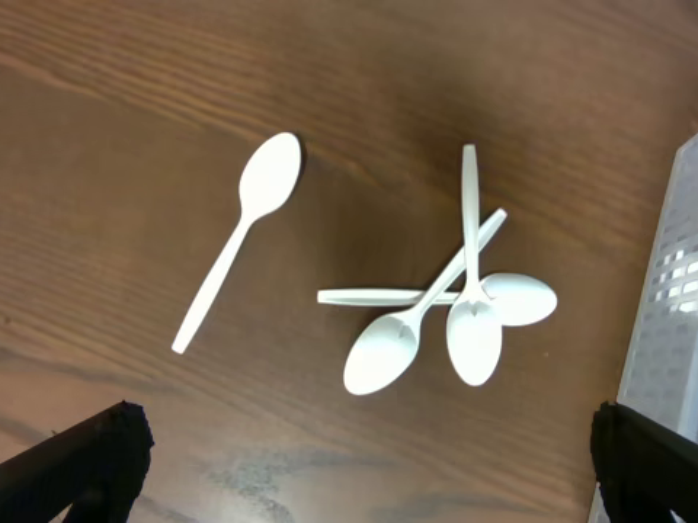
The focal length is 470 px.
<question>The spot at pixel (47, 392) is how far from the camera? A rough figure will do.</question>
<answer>About 31 cm</answer>
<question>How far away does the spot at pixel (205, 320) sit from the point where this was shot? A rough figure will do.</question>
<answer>About 33 cm</answer>
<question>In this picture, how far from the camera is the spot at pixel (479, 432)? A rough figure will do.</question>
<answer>About 31 cm</answer>
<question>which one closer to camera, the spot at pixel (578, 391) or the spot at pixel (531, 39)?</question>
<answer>The spot at pixel (578, 391)</answer>
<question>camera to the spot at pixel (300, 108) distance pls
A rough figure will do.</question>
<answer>About 36 cm</answer>
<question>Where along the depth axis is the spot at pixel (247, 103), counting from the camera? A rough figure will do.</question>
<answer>About 36 cm</answer>
